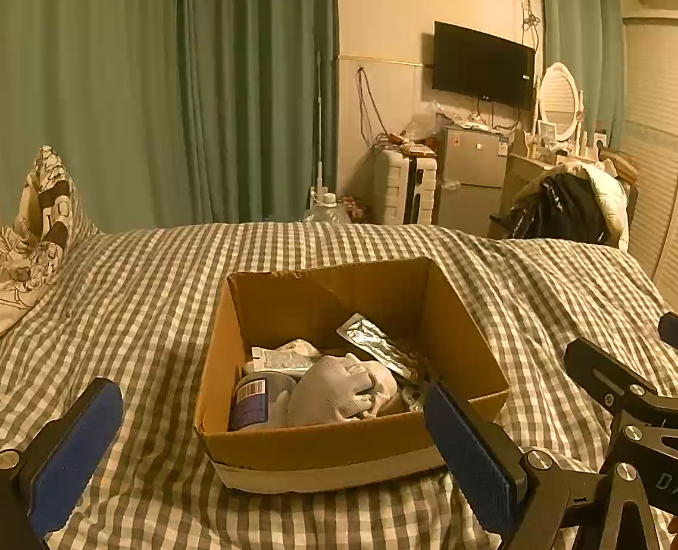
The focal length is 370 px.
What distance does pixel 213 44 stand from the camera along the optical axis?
179.0 centimetres

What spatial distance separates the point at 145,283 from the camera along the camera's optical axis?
47.6 centimetres

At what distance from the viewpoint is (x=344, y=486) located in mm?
254

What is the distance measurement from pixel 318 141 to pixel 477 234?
1.107 metres

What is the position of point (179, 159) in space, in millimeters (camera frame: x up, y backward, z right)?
(689, -1933, -916)

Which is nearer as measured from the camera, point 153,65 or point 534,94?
point 153,65

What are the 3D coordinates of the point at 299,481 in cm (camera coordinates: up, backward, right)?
(-15.3, -24.0, -2.3)

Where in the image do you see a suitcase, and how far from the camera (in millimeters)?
[405, 186], 1833 millimeters

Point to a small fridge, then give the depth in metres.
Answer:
(471, 181), 1.886 metres

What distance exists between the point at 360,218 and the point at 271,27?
1.260 m

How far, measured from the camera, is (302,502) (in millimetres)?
261

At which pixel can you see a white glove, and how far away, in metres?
(334, 387), 0.251 metres

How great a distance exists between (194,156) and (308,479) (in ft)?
7.114

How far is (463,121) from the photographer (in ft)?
6.202

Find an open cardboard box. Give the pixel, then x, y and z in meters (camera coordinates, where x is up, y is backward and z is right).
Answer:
(322, 451), at (-0.114, -0.220, -0.007)

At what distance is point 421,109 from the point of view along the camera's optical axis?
2.023m

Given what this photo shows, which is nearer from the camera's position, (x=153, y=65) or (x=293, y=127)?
(x=153, y=65)

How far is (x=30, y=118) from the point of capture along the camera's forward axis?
2.115 ft

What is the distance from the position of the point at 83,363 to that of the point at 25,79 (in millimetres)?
838

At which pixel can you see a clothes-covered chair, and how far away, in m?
[566, 210], 1.202 m

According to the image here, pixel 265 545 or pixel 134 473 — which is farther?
pixel 134 473

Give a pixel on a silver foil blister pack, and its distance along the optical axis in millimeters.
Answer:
[372, 340], 350 millimeters

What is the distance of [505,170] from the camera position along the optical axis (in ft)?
6.186
